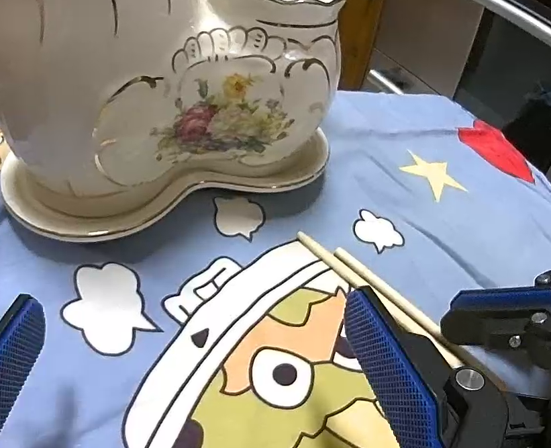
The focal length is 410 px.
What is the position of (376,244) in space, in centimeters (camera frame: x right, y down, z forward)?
(5.8, 1.2, 23.0)

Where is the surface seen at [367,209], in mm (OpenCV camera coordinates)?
(56, -8, 248)

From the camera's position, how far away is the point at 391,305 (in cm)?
20.1

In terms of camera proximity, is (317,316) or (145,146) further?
(317,316)

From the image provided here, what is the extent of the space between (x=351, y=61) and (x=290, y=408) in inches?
28.84

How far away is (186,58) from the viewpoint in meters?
0.14

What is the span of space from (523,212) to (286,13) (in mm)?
239

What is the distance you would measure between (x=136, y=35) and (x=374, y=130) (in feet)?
0.72

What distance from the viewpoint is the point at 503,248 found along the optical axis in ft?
0.81

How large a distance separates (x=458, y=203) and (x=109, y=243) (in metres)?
0.23

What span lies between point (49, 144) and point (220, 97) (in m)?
0.07

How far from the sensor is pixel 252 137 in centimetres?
18.7

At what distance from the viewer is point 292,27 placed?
0.516ft

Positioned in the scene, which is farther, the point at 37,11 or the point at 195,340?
the point at 195,340

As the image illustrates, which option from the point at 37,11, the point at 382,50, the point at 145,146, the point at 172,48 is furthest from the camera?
the point at 382,50

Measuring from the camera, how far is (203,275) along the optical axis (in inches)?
7.49

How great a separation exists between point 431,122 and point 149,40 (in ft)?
0.93

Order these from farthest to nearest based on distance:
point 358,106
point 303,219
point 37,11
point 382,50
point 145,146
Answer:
point 382,50, point 358,106, point 303,219, point 145,146, point 37,11

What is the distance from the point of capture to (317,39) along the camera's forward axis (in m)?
0.17

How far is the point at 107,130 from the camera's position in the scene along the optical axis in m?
0.14

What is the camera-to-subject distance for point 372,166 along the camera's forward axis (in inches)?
10.81

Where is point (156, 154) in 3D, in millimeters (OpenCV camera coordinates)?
(-49, -28, 164)

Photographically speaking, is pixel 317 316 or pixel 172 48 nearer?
pixel 172 48
